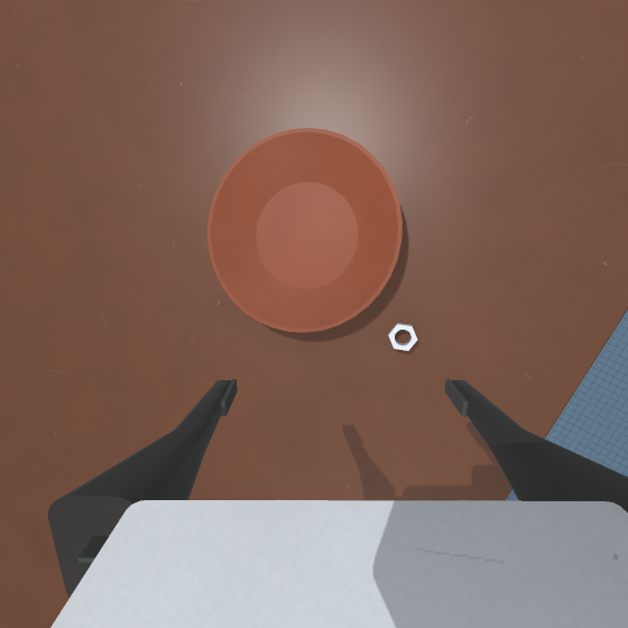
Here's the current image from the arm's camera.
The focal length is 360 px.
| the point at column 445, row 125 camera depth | 0.270 metres |
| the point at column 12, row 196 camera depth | 0.364 metres |
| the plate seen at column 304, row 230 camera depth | 0.297 metres |
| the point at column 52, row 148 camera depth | 0.349 metres |
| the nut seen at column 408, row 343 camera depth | 0.279 metres |
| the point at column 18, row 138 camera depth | 0.356 metres |
